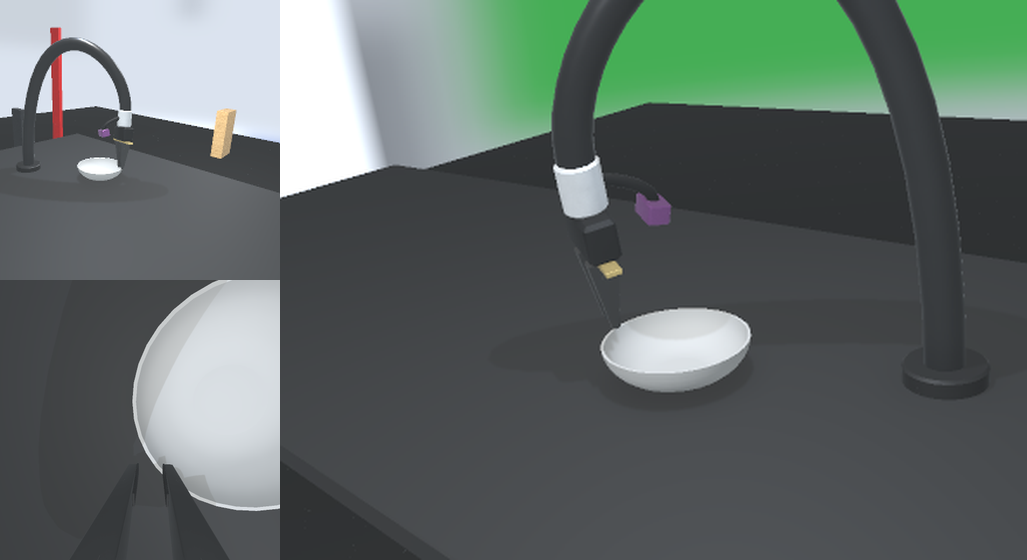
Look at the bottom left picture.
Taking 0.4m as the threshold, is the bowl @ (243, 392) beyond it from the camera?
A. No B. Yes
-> A
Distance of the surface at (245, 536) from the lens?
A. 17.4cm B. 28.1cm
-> A
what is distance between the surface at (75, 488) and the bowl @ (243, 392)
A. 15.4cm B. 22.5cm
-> B
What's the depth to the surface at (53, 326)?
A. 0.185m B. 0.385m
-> A
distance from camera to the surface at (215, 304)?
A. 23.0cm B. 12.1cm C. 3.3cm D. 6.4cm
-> B
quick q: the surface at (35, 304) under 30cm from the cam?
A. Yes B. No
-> A
